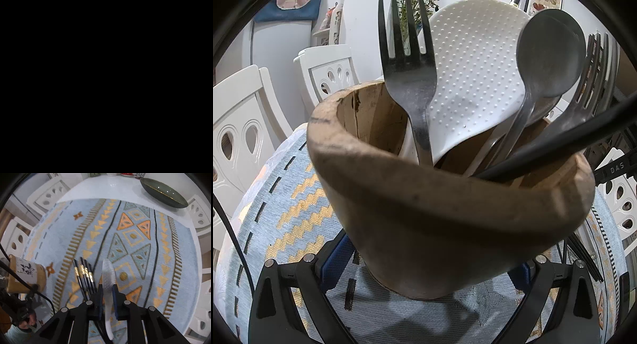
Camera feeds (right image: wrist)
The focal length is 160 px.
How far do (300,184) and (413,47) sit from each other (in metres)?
0.19

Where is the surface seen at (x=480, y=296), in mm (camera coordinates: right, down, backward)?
(49, 101, -106)

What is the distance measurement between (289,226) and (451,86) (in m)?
0.18

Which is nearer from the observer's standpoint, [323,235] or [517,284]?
[517,284]

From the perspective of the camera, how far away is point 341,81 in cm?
47.2

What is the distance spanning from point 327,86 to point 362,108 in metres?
0.50

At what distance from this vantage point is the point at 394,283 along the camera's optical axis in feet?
0.24

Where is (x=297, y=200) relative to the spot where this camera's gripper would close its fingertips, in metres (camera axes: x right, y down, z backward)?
(-0.138, -0.009, -0.009)

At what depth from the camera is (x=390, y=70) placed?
6.1cm

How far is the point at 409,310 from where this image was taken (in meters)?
0.09

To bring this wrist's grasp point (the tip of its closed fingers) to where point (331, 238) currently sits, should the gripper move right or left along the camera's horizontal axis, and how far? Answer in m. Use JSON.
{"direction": "left", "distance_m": 0.082}

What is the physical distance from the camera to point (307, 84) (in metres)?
0.29

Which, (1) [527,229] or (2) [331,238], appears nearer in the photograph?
(1) [527,229]

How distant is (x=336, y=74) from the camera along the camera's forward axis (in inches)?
16.99

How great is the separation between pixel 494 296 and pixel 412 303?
73mm

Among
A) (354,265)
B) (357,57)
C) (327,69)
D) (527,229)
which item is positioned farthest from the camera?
(357,57)

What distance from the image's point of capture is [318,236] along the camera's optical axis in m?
0.12

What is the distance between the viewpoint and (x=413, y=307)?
0.10 meters

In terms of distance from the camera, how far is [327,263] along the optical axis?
6.3 cm

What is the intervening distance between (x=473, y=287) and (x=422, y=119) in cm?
13.5

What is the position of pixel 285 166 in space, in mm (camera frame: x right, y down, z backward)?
(-187, -14, -163)

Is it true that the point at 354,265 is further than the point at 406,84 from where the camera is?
Yes

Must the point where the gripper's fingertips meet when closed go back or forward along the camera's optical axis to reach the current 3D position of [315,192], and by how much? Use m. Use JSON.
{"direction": "forward", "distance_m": 0.023}

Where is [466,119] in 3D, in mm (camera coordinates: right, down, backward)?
(20, -26, -70)

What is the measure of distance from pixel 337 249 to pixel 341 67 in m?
0.65

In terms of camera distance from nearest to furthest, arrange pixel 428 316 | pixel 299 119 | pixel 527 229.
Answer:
pixel 527 229, pixel 428 316, pixel 299 119

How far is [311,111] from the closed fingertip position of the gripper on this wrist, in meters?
0.43
